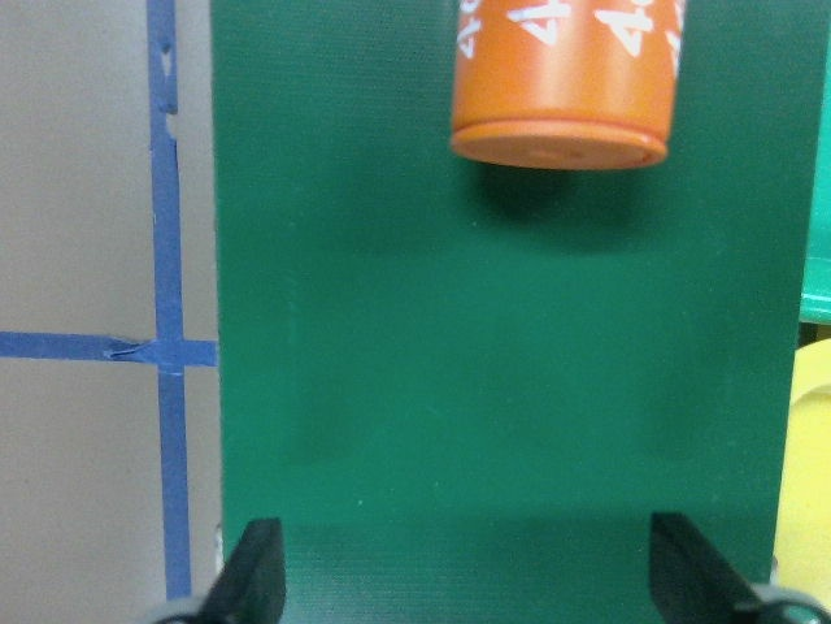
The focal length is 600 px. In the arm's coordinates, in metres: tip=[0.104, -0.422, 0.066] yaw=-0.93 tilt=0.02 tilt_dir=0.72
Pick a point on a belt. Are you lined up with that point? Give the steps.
Belt: pixel (455, 390)
Going straight down, the gripper lands at: (462, 526)
Error right in the image: about -0.001 m
Error up in the image: about 0.037 m
Image right, in the arm's axes = (cos(yaw), sin(yaw)) = (cos(-0.93), sin(-0.93)) = (0.598, -0.802)
Image up, in the arm's axes = (-sin(yaw), cos(yaw)) = (0.802, 0.598)
Move = error right * image right + error up * image up = -0.001 * (0.598, -0.802) + 0.037 * (0.802, 0.598) = (0.029, 0.023) m
New position = tip + move = (0.104, -0.422) + (0.029, 0.023) = (0.133, -0.399) m
Length of the move = sqrt(0.029^2 + 0.023^2) = 0.037 m
Lined up (within 0.02 m)? 0.037 >= 0.02, so no
